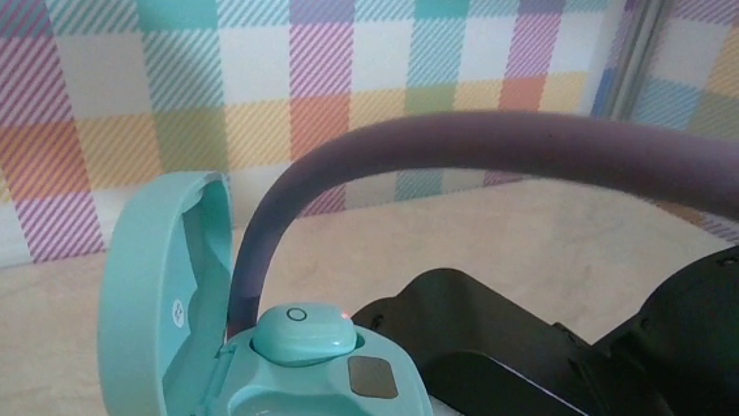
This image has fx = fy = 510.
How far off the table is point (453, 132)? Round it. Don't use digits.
Thirty-three centimetres.
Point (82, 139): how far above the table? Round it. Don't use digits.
Fourteen centimetres.
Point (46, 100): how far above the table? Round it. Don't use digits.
Nineteen centimetres.
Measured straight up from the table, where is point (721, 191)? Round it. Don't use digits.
Thirty-three centimetres.
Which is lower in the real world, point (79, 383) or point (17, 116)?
Point (79, 383).
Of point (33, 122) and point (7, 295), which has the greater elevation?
Point (33, 122).
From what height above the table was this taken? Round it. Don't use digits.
Thirty-five centimetres.
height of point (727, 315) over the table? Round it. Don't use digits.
Twenty-seven centimetres.
